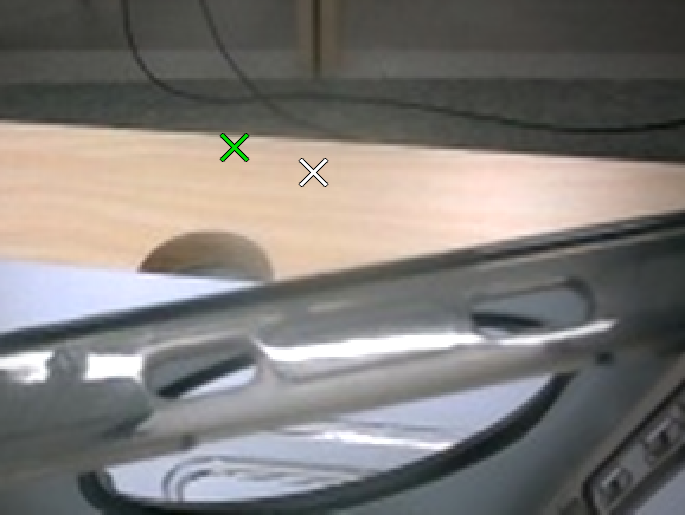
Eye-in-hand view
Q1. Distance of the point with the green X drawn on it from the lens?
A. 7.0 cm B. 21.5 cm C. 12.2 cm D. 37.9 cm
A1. D

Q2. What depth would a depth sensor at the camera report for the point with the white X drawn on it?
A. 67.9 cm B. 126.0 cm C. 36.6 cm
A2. C

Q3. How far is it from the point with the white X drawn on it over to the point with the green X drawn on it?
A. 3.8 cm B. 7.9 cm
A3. A

